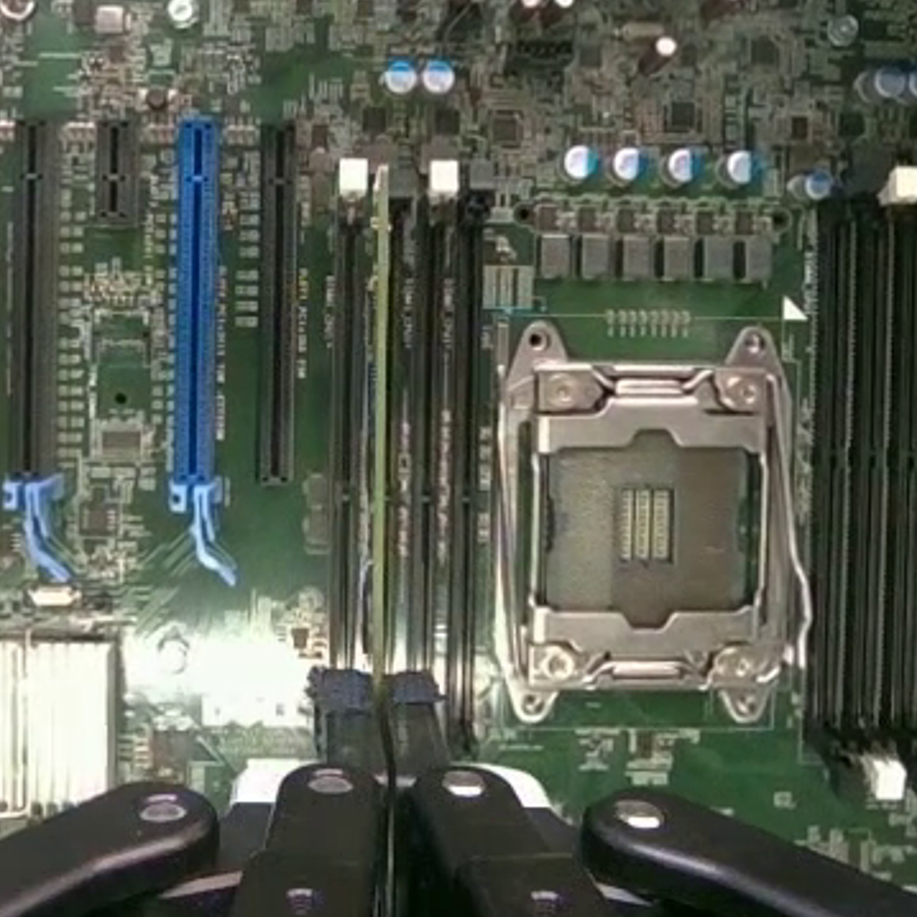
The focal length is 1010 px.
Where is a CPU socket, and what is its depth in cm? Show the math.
Position in the image: (647, 560)
Edges: (651, 363), (651, 688)
Apparent span = 688 - 363 = 325 px
Physical span ≈ 8.3 cm
Distance = focal length · physical span / apparent span = 1010 · 8.3 / 325 = 25.8 cm
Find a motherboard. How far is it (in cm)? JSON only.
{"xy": [415, 310], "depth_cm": 25.7}
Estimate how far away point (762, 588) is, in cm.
25.6
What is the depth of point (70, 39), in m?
0.257
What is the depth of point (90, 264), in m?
0.258
